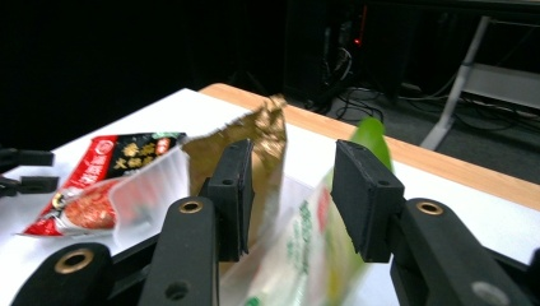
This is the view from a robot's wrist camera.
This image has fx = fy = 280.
What is the distance between the camera and the spot at pixel x=127, y=171 (cm)? Number only. 40
Find the depth of the spot at pixel x=331, y=83. Answer in cm. Number only. 182
Estimate the real-world distance between the spot at pixel x=476, y=171 and the spot at pixel x=331, y=83. Answer in cm. Number only. 150
Which is farther away in this picture, the spot at pixel x=474, y=49 or the spot at pixel x=476, y=171? spot at pixel x=474, y=49
Does the spot at pixel x=334, y=27 fall at a range of less than 80cm from the camera? no
